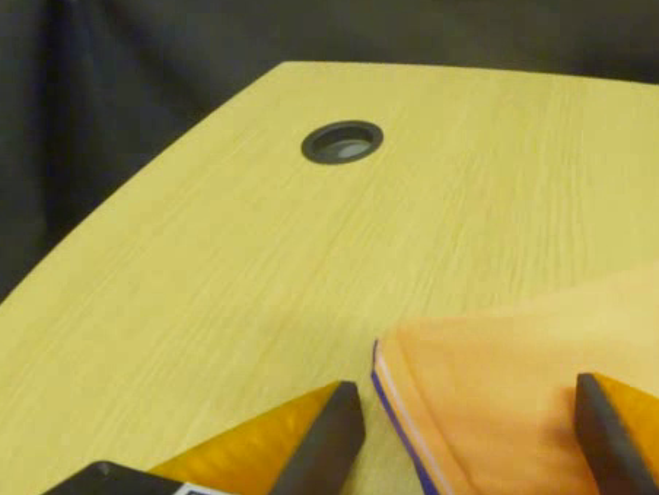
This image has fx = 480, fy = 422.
Q1. How far from the camera would you say the spot at <548, 119> is (centimetres)? No need to be exact. Spell it out.
A1. twenty-seven centimetres

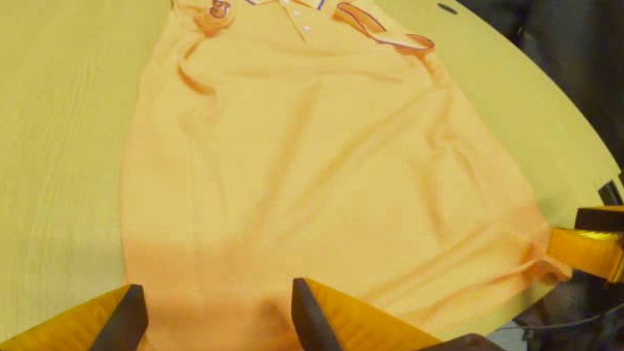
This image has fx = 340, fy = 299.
Q2. How far from the camera would you say the spot at <16, 272> is (centimetres)? No need to be exact. Spell it out.
A2. fourteen centimetres

